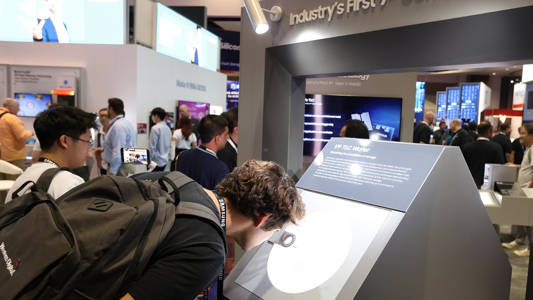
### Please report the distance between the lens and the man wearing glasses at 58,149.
2.42 m.

